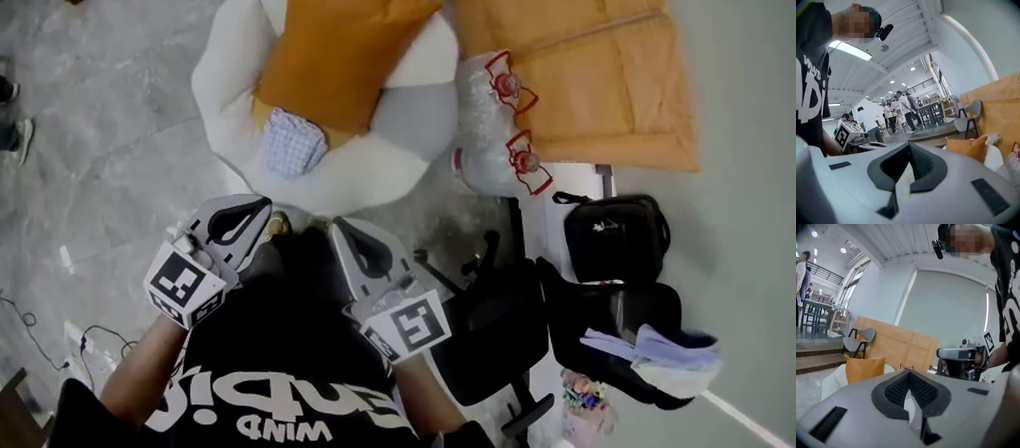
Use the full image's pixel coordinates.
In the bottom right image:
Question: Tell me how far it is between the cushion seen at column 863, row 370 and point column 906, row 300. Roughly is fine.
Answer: 1.4 metres.

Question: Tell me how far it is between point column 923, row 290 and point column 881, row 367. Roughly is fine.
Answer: 1.6 metres.

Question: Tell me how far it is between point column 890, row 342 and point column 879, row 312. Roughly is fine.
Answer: 0.7 metres.

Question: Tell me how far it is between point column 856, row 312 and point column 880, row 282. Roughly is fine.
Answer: 1.1 metres.

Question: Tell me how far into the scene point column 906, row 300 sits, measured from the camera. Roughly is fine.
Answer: 1.3 metres.

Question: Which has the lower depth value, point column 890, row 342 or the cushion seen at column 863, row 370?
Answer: The cushion seen at column 863, row 370.

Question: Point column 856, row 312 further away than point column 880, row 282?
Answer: Yes.

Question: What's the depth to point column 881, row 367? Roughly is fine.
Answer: 0.6 metres.

